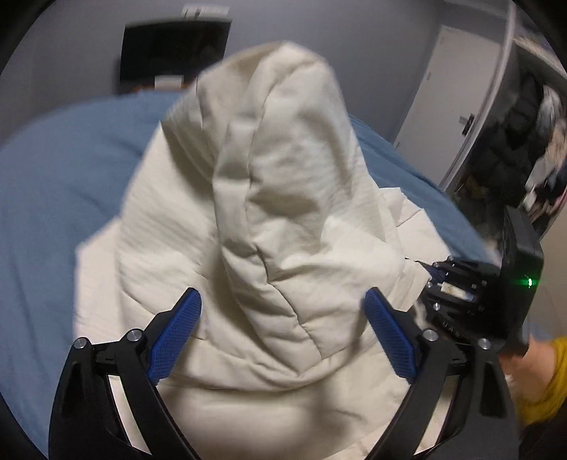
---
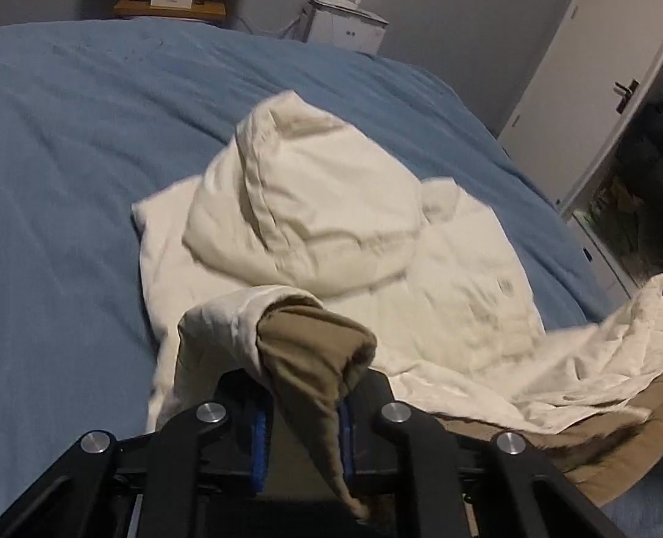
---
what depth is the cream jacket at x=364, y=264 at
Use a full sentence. The depth of the cream jacket at x=364, y=264 is 40.5 cm.
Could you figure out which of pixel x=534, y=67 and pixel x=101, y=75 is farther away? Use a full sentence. Comparing pixel x=534, y=67 with pixel x=101, y=75, the object at greater depth is pixel x=534, y=67.
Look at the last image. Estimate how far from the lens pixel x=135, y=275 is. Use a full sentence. From the lens, pixel x=135, y=275 is about 36.7 cm away.
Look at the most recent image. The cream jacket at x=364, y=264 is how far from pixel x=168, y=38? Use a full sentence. The Euclidean distance from pixel x=168, y=38 to the cream jacket at x=364, y=264 measures 79.7 cm.
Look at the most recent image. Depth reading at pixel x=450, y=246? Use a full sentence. Pixel x=450, y=246 is at a depth of 53.3 cm.
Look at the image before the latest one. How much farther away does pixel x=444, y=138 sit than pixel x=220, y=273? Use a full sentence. Along the optical axis, pixel x=444, y=138 is offset behind pixel x=220, y=273 by 145.4 cm.
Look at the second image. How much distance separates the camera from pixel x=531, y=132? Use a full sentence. Relative to the camera, pixel x=531, y=132 sits at a depth of 231.8 cm.
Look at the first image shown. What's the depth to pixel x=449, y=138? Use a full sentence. From the look of it, pixel x=449, y=138 is 152.1 cm from the camera.
